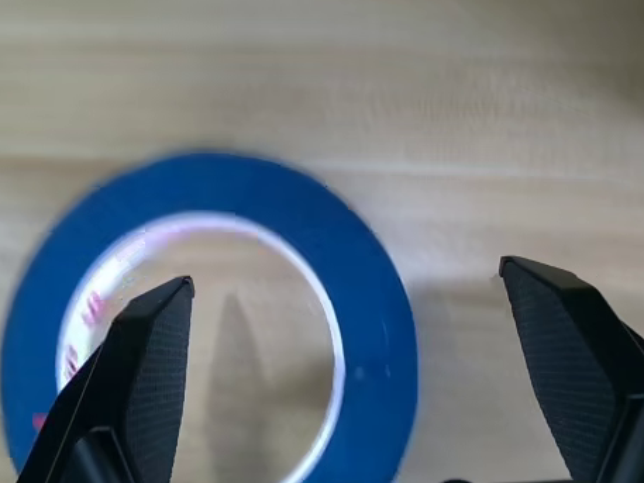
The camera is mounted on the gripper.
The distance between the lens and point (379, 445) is 15.4 cm.
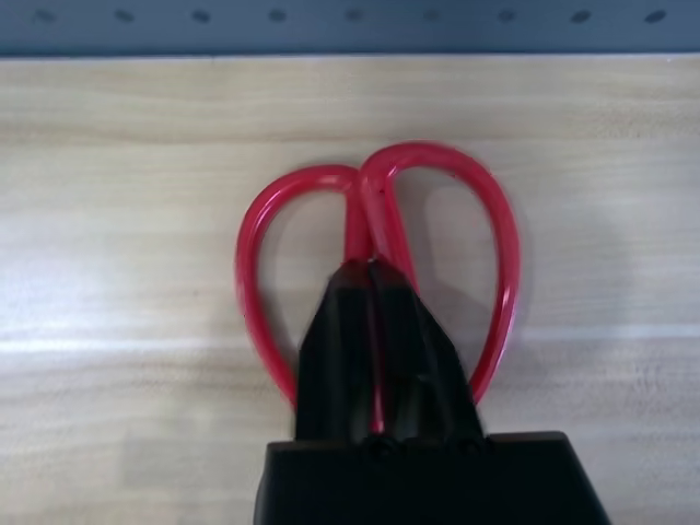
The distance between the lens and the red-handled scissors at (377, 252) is 12.8 cm.
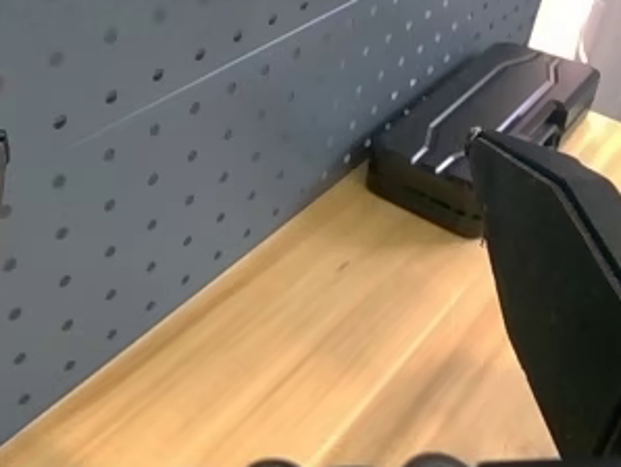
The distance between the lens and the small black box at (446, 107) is 50.0 cm.
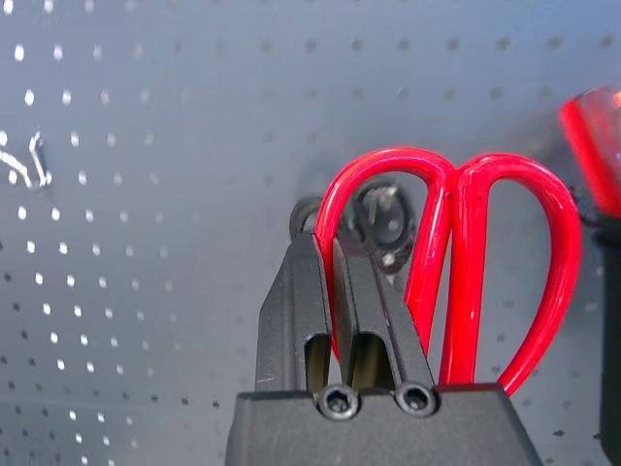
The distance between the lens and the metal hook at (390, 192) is 22.9 cm.
